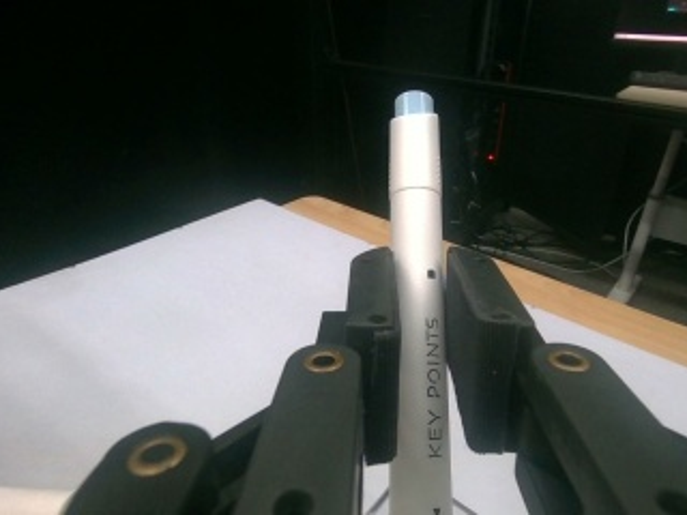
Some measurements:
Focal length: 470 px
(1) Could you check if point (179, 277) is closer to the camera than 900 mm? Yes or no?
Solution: Yes.
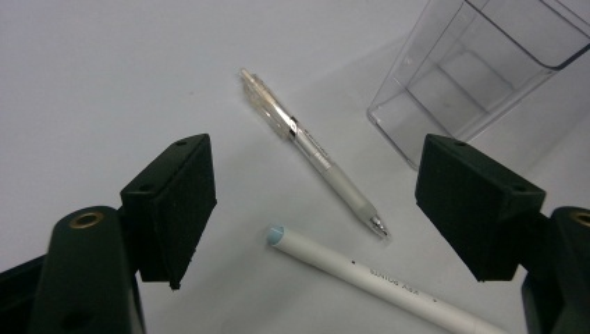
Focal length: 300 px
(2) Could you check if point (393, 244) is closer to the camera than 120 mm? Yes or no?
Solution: No.
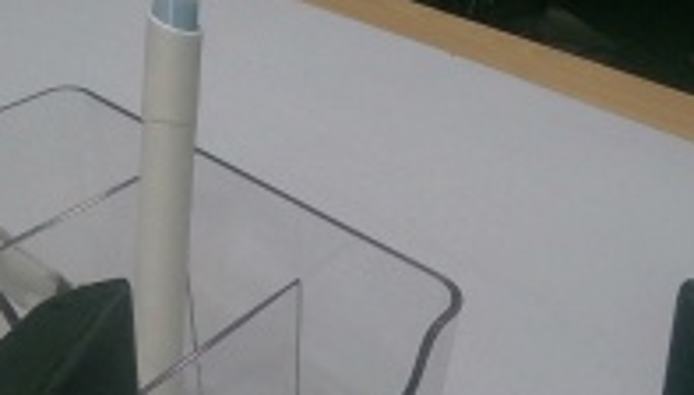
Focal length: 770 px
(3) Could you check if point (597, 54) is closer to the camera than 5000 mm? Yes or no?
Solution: Yes.
